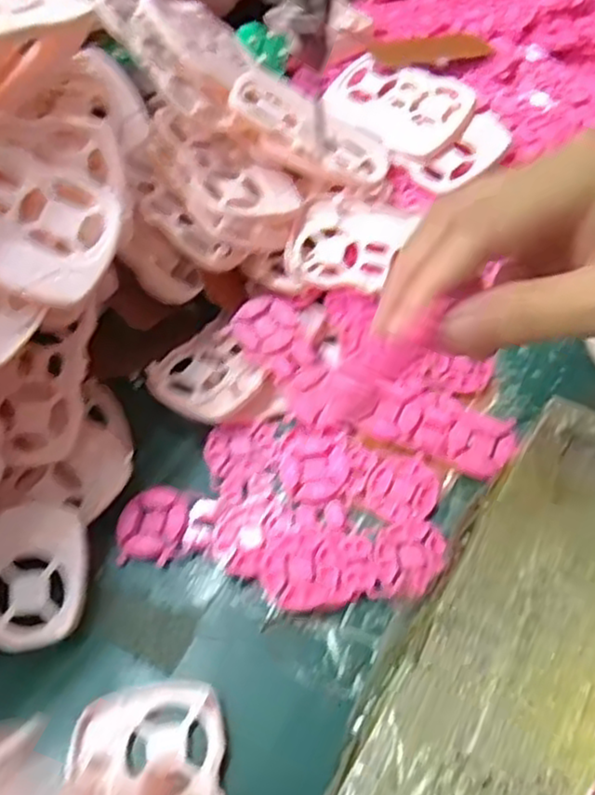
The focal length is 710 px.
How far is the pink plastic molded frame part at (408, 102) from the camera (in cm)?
40.7
